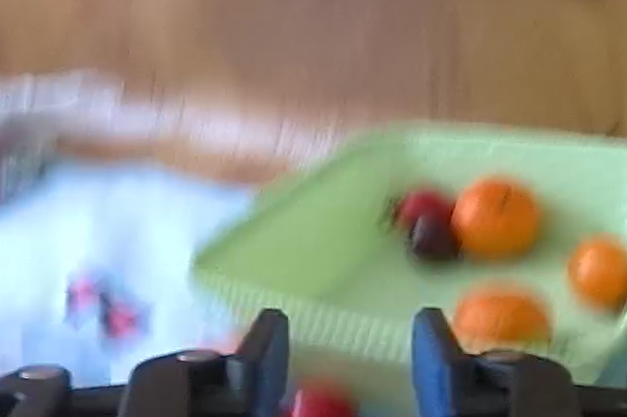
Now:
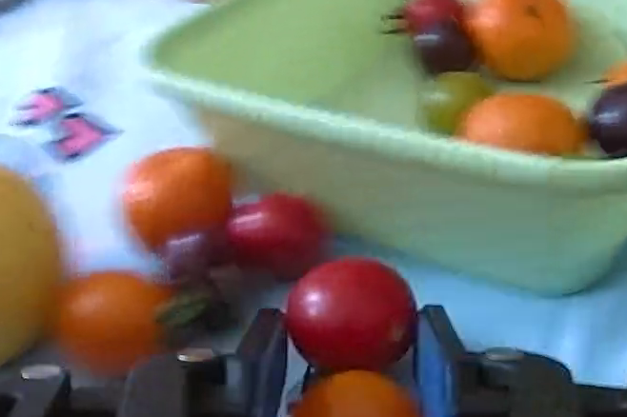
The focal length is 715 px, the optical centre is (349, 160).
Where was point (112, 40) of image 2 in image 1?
[139, 224]
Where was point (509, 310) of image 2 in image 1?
out of view
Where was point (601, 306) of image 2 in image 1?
out of view
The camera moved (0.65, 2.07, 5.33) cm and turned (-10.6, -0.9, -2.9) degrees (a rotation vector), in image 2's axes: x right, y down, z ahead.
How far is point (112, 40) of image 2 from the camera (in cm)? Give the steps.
In image 1: (139, 224)
Lens distortion: too large to triangulate
Depth by eye ≈ 37.2 cm
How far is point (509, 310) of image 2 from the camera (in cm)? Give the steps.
In image 1: out of view, so can't triangulate
Depth by eye ≈ 17.5 cm
